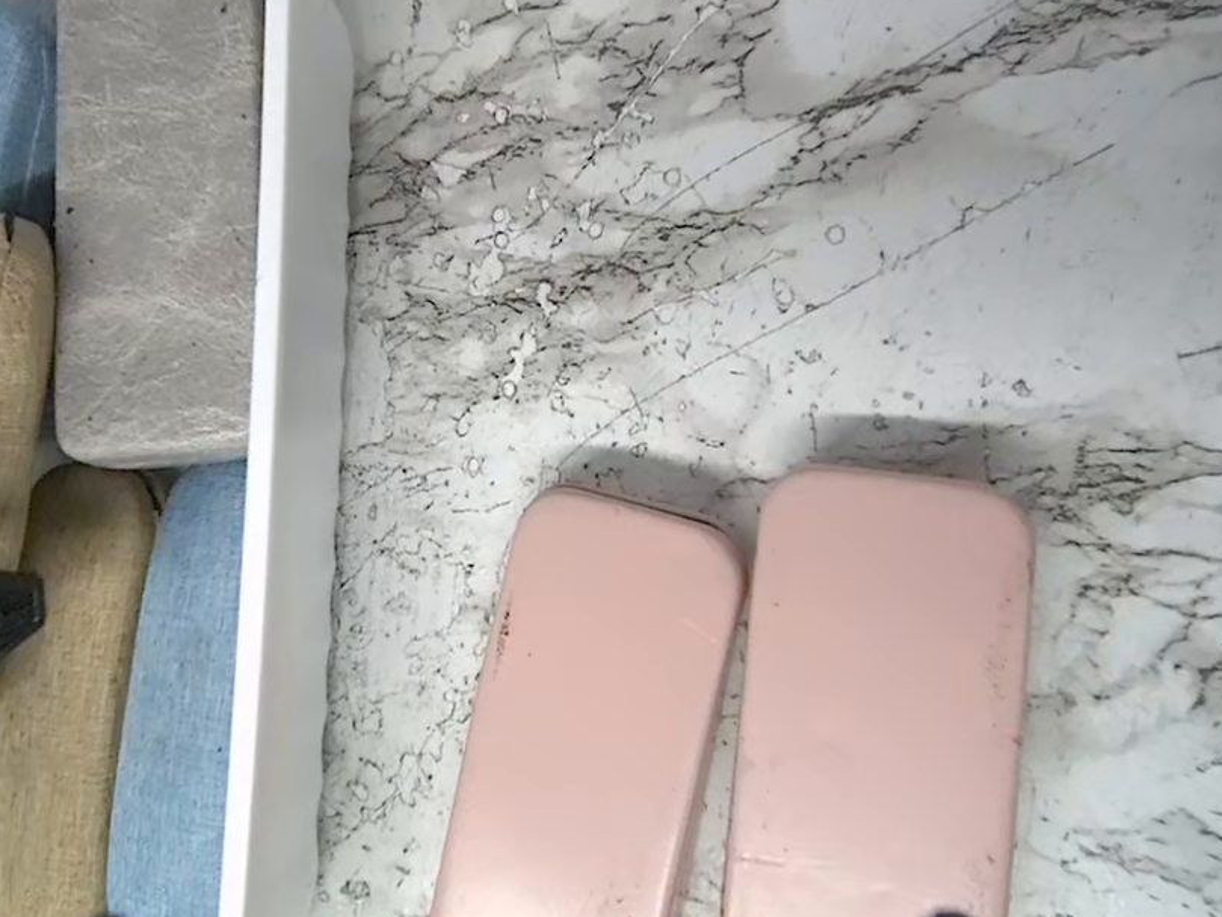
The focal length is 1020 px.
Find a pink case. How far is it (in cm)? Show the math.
Position in the image: (598, 694)
Edges: (456, 795), (688, 842)
Size in the image = sqrt((688 - 456)**2 + (842 - 795)**2) = 237 px
True size ~ 6.9 cm
Distance = focal length * true size / size in the image = 1020 * 6.9 / 237 = 29.7 cm
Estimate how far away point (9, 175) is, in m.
0.328
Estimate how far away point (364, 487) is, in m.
0.360
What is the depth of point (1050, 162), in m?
0.288
